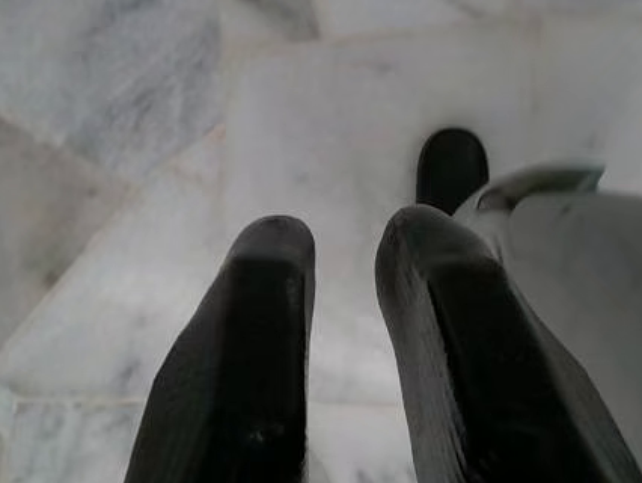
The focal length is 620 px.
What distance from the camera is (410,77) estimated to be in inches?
24.88

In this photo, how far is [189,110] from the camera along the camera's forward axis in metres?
0.656

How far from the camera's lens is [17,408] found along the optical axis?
0.729 metres

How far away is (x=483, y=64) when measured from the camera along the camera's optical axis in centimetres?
62.5

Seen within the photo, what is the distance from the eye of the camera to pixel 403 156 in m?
0.646

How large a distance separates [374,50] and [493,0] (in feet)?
0.429

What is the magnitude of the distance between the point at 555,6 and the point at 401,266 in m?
0.621

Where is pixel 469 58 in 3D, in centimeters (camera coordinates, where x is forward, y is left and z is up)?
(62.5, -15.4, 19.0)

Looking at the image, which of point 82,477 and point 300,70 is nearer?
point 300,70

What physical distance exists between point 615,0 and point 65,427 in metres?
0.767

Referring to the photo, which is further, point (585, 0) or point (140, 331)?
point (140, 331)

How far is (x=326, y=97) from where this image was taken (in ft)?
2.105

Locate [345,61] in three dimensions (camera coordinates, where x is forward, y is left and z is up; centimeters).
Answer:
(63.4, -2.6, 19.0)

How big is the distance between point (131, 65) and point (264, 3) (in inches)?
6.33

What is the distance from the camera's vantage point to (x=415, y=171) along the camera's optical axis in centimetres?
64.7

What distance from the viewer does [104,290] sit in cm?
69.7

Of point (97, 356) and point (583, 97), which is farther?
point (97, 356)

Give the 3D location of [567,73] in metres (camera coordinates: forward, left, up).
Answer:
(0.622, -0.253, 0.173)

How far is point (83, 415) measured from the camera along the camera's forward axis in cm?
72.5

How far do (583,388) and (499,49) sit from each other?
0.614m

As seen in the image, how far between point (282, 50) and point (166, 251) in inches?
10.05
